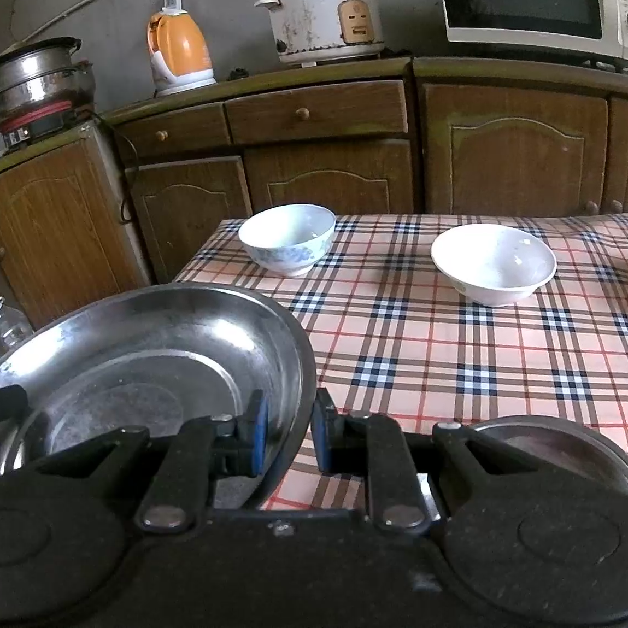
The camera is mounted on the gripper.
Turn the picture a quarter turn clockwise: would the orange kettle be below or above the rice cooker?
above
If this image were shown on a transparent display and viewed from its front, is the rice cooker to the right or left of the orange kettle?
right
